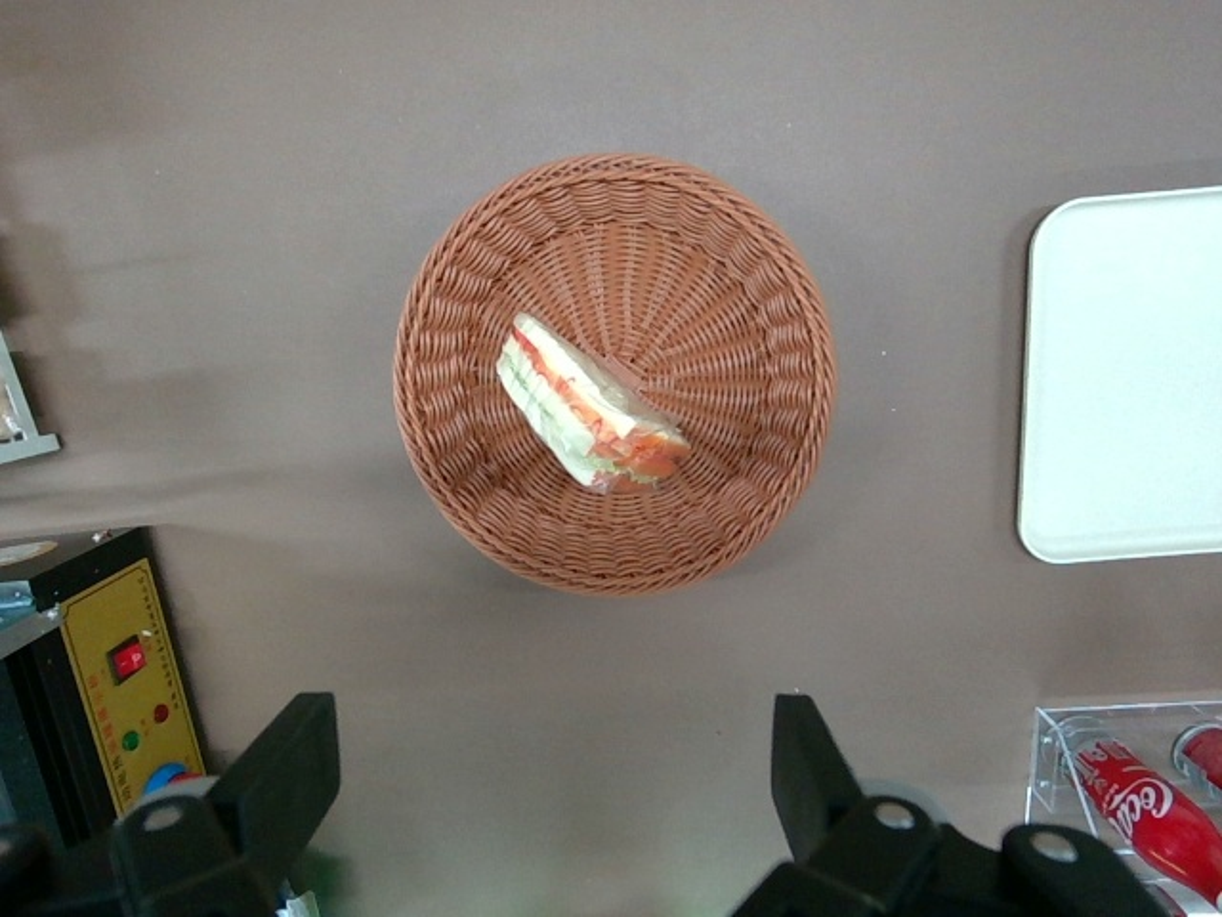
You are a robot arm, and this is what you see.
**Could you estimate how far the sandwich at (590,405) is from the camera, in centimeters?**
about 43.9cm

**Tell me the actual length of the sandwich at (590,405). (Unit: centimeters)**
about 14.2cm

